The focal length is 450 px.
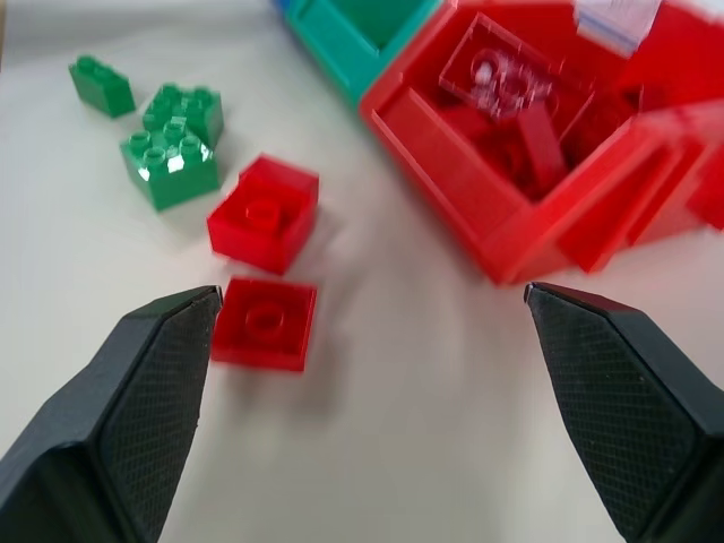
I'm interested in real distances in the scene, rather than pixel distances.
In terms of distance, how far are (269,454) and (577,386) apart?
3.54 inches

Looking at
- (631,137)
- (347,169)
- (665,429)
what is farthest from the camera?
(347,169)

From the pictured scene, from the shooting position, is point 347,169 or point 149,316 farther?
point 347,169

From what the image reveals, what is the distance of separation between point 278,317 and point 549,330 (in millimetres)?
87

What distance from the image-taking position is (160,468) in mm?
70

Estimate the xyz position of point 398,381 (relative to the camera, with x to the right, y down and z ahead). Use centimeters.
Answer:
(1.5, 3.9, 15.5)

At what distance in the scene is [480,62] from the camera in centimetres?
20.6

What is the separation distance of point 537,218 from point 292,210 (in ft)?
0.296

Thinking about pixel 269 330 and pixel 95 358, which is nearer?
pixel 95 358

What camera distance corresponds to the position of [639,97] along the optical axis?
221 mm

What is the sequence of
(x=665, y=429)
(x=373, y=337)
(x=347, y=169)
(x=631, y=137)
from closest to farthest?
(x=665, y=429) < (x=631, y=137) < (x=373, y=337) < (x=347, y=169)

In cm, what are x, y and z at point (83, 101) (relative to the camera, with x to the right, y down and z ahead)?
(-14.6, -9.1, 23.7)

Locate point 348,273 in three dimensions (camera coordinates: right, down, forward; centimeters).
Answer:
(-0.3, 0.1, 18.4)

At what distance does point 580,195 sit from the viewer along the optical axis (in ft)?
0.457

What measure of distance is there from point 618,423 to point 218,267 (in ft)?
0.475

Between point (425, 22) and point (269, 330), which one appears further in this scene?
point (425, 22)

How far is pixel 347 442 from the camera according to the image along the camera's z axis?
5.46 inches

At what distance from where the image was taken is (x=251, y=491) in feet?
0.408

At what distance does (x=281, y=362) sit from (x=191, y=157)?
0.329 ft

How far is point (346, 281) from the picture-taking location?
181mm

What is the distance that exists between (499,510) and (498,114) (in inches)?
6.27

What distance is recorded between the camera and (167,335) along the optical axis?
0.075 m

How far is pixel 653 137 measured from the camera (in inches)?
5.07
